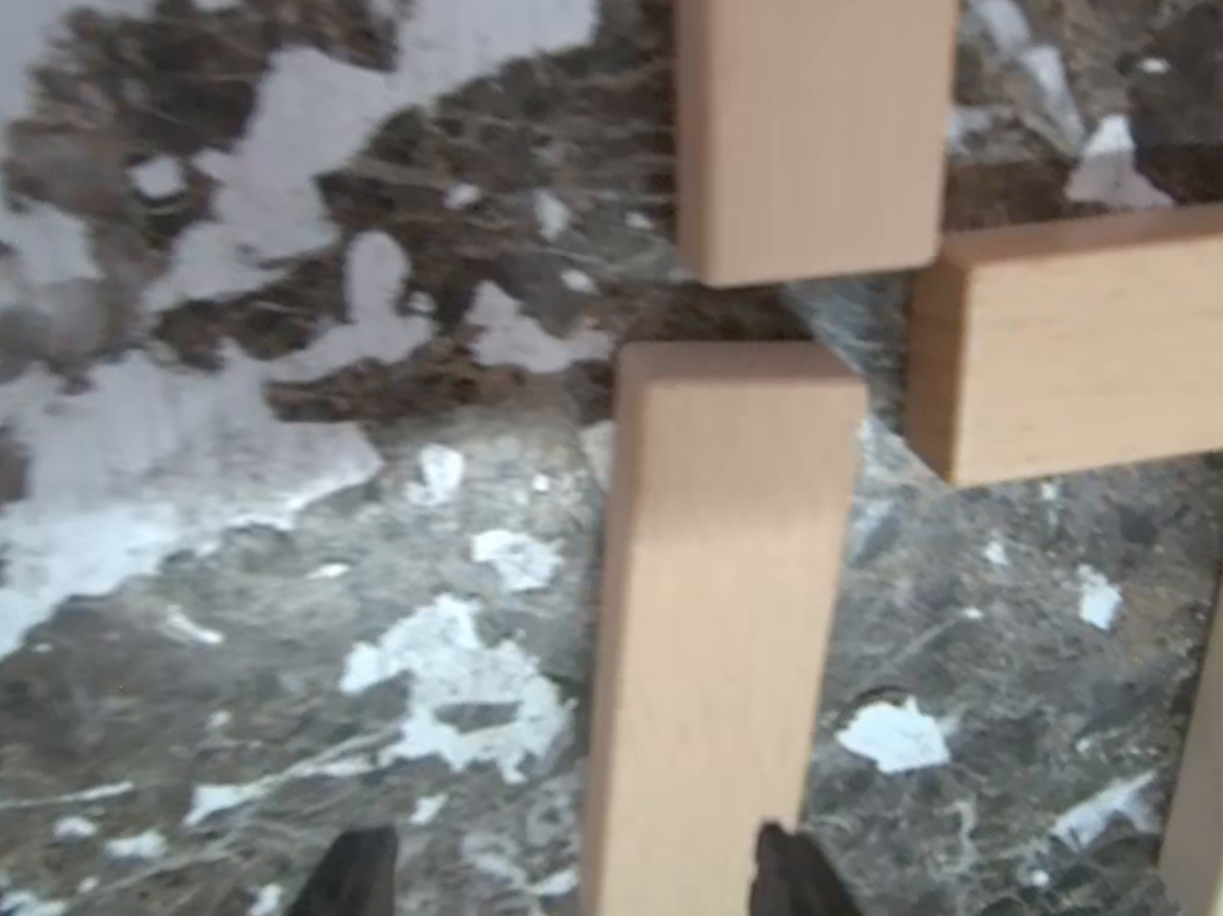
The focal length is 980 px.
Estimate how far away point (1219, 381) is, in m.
0.13
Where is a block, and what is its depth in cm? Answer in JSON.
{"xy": [1107, 340], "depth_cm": 12.6}
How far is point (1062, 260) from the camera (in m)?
0.12
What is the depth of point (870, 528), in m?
0.15
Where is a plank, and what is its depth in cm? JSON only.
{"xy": [739, 419], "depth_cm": 12.1}
